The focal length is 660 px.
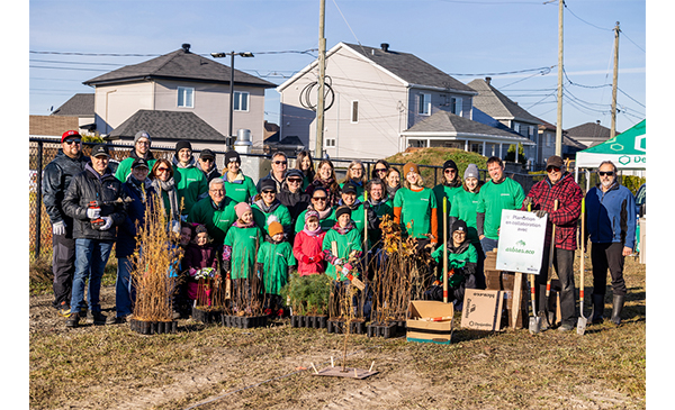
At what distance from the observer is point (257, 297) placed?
7805 millimetres

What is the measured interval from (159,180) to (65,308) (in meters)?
1.83

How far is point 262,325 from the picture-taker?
7602 millimetres

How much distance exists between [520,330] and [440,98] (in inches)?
1474

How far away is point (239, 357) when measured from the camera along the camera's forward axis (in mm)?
6266

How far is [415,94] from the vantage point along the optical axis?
4203cm

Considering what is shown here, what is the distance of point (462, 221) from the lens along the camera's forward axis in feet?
28.1

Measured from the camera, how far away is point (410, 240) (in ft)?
25.9

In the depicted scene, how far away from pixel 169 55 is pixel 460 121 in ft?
63.6

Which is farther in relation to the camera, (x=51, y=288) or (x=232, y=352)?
(x=51, y=288)

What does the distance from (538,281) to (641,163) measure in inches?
307

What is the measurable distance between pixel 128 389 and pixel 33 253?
6.44 m

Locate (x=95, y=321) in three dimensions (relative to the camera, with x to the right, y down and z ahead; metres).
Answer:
(-2.72, 1.31, 7.45)

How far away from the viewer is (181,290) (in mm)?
8164

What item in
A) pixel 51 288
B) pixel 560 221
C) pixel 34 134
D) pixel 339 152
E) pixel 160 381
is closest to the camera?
pixel 160 381

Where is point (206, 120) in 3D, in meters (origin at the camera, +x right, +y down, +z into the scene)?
(-8.16, -5.25, 41.34)

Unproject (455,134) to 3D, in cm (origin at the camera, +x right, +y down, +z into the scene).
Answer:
(705, -425, 3984)

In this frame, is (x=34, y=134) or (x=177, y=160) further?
(x=34, y=134)

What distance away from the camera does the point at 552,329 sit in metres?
7.83

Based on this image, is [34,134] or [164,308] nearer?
[164,308]

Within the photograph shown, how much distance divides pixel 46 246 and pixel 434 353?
757 cm

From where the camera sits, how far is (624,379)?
5.71 m

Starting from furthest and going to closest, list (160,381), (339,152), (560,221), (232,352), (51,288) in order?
(339,152)
(51,288)
(560,221)
(232,352)
(160,381)
